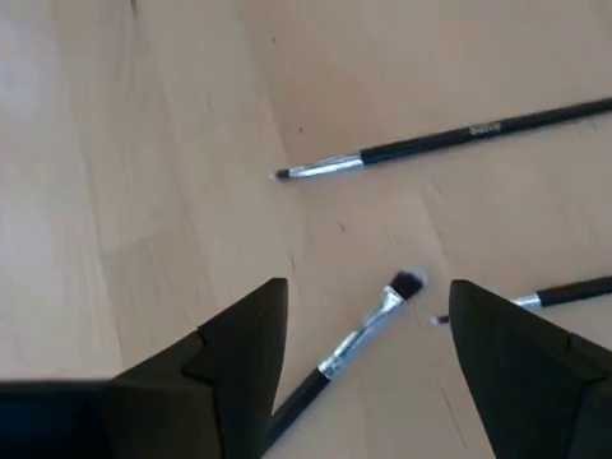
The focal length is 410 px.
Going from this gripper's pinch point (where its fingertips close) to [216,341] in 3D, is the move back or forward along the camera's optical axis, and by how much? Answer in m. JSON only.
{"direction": "back", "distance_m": 0.037}

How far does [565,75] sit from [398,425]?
0.495ft

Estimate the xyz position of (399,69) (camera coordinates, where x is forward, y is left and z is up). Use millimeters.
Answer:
(175, -40, 69)

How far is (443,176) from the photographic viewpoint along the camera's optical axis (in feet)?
0.53

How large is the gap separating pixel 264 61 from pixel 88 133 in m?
0.09

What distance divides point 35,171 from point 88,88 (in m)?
0.05

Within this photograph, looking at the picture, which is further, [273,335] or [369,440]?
[369,440]

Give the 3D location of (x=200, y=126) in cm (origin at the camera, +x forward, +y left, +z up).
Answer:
(19.3, 4.8, 4.7)

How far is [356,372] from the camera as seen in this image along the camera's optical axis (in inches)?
6.17

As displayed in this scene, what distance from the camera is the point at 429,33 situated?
0.17 m

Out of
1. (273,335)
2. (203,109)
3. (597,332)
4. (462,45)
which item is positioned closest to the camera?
(273,335)

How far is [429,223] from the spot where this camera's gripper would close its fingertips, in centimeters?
6.4

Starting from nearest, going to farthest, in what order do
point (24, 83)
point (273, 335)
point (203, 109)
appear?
point (273, 335) → point (203, 109) → point (24, 83)

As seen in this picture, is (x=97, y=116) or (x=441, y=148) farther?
(x=97, y=116)

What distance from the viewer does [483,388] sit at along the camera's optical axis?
0.280 feet

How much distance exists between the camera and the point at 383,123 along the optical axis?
0.566 ft

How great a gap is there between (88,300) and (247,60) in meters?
0.13

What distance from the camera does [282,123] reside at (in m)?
0.18

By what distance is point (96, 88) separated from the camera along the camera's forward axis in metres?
0.21

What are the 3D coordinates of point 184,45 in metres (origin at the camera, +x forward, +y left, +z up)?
(0.203, 0.059, 0.089)

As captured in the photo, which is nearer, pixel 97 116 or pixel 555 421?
pixel 555 421

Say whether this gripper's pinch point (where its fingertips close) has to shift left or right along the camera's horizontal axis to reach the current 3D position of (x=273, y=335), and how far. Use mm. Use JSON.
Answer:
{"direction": "left", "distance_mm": 25}

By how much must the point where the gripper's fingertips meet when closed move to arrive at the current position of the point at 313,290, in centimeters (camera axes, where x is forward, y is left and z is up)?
(5.8, 1.5, -0.7)

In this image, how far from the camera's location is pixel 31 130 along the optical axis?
21.5 centimetres

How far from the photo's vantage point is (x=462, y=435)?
0.14 metres

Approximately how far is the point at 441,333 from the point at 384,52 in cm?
12.0

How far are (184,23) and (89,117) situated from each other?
6.5 cm
